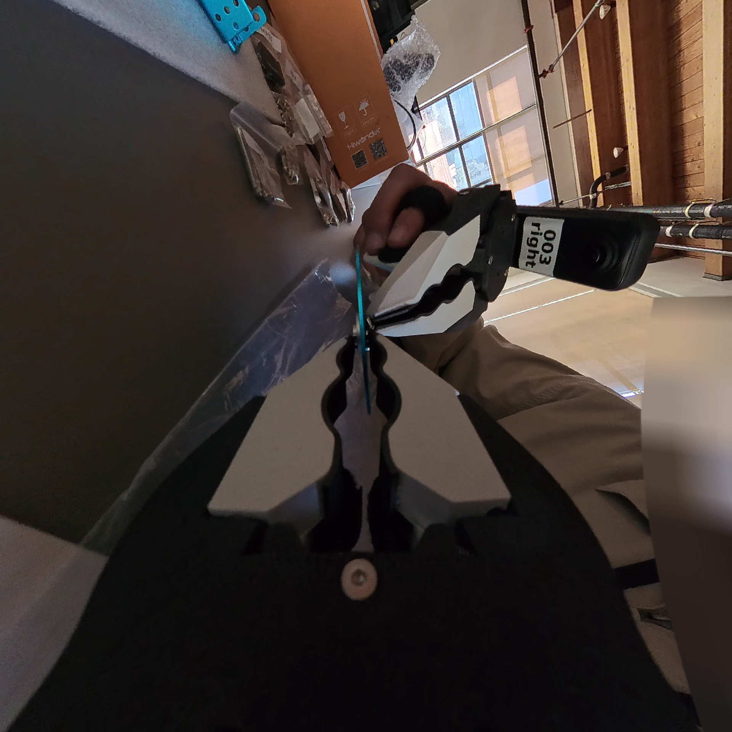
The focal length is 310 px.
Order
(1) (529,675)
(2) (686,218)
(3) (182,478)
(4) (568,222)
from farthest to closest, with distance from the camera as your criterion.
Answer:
(2) (686,218)
(4) (568,222)
(3) (182,478)
(1) (529,675)

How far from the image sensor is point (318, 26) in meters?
0.311

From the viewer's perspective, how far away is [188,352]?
120 millimetres

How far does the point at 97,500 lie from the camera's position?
8.2 centimetres

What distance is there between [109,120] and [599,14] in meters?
6.337

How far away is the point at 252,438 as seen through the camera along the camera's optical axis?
0.080 metres

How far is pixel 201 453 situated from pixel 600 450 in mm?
372

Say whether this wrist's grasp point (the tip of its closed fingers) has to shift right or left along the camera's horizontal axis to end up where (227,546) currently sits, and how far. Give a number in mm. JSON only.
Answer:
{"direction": "left", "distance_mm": 26}

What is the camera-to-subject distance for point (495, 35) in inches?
184.56

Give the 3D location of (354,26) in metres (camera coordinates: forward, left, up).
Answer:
(0.307, 0.012, 0.340)

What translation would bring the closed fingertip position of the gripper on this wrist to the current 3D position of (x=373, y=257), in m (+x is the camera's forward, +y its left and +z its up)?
(0.044, -0.005, 0.055)

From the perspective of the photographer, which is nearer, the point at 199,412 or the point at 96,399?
the point at 96,399

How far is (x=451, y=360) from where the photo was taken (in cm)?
43.0

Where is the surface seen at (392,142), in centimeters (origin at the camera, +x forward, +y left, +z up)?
(35.4, -3.1, 25.8)

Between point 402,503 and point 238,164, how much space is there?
21.0 centimetres

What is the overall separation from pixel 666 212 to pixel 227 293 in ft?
14.856

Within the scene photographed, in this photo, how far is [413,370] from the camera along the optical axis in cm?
10.7

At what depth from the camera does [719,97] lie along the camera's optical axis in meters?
2.500

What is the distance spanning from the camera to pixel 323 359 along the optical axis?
0.114 m

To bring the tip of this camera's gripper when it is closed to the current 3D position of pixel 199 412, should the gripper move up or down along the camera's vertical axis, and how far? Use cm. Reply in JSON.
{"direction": "down", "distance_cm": 3.2}

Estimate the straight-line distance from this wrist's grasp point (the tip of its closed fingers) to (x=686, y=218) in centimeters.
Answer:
421.4

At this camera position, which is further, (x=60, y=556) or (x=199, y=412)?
(x=199, y=412)

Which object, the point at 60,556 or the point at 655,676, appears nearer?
the point at 655,676

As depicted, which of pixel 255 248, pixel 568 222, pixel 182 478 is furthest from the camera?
pixel 568 222

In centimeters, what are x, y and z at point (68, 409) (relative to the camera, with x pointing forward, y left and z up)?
(8.2, 7.9, -1.2)

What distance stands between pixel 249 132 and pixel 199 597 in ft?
0.802

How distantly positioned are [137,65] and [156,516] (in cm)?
18.6
